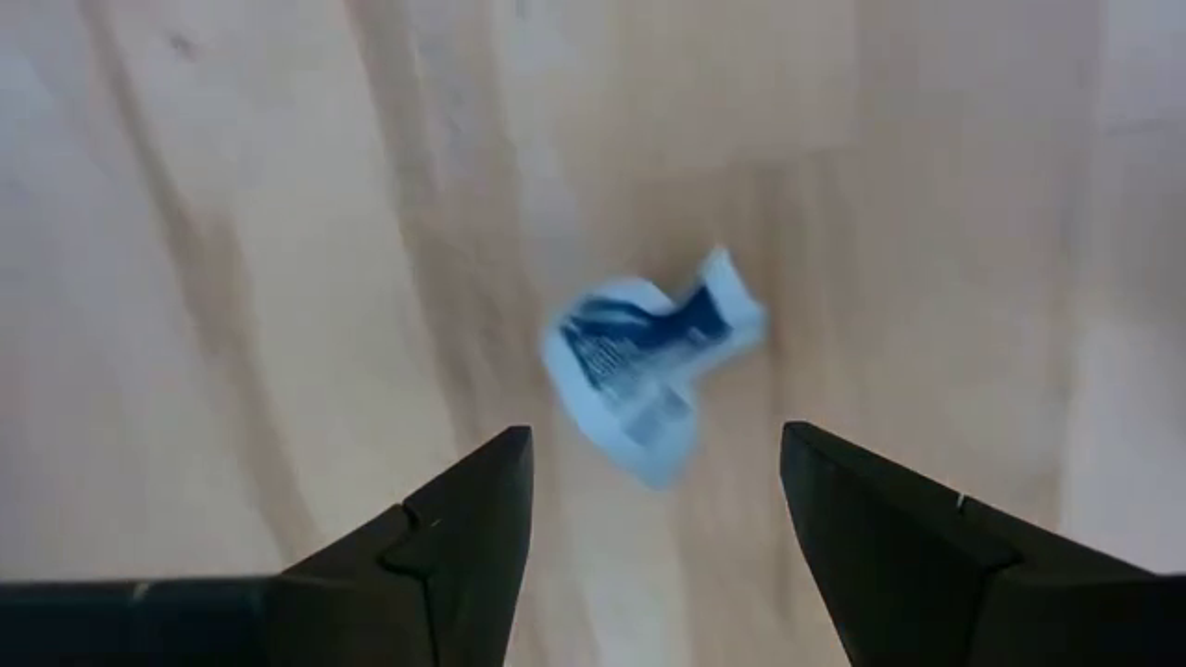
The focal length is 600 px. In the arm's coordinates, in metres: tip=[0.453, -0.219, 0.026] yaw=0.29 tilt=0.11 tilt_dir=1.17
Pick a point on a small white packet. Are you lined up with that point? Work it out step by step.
Small white packet: at (632, 345)
Spot straight below the gripper: (641, 410)
Gap right in the image ≈ -0.002 m
Gap up in the image ≈ 0.013 m
Image right, in the arm's axes = (cos(yaw), sin(yaw)) = (cos(0.29), sin(0.29)) = (0.958, 0.286)
Image up, in the arm's axes = (-sin(yaw), cos(yaw)) = (-0.286, 0.958)
Move = gap right · image right + gap up · image up = -0.002 · (0.958, 0.286) + 0.013 · (-0.286, 0.958) = (-0.006, 0.012) m
New position = tip + move = (0.453, -0.219) + (-0.006, 0.012) = (0.447, -0.207) m
Length of the move = √((-0.006)² + 0.012²) = 0.013 m
Lined up (within 0.02 m)? 0.013 < 0.02, so yes
